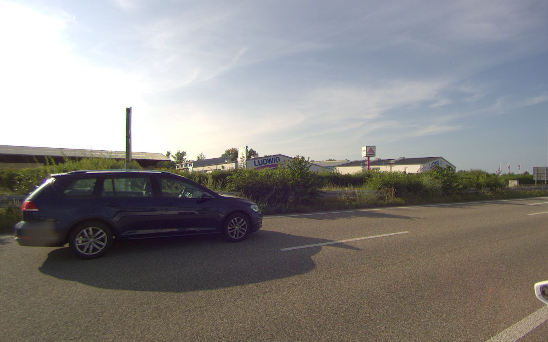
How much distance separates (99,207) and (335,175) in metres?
39.4

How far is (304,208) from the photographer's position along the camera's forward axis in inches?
427

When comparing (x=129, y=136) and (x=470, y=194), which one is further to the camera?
(x=470, y=194)

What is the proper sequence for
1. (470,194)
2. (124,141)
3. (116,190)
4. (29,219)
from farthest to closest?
(470,194)
(124,141)
(116,190)
(29,219)

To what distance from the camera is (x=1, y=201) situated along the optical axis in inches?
166

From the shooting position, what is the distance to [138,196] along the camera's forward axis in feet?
17.0

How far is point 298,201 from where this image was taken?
1159 centimetres

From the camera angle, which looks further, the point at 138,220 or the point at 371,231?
the point at 371,231

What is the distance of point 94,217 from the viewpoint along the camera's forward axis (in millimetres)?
4683

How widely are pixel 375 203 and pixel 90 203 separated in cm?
1158

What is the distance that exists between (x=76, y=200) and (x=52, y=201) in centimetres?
30

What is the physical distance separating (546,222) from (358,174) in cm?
3567

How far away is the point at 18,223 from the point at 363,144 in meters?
58.7

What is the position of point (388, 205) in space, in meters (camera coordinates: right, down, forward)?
(5.17, 1.41, 12.94)

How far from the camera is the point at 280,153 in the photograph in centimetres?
6135

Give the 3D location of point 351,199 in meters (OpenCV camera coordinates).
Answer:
(3.39, 1.14, 12.67)

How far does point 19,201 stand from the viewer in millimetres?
4242

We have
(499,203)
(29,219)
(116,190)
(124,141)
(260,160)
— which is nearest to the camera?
(29,219)

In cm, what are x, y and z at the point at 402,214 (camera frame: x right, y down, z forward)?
(452, 143, 1010)

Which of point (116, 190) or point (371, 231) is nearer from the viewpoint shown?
point (116, 190)

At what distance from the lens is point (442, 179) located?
690 inches

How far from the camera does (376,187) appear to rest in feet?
47.6

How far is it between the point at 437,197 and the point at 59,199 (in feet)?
55.8
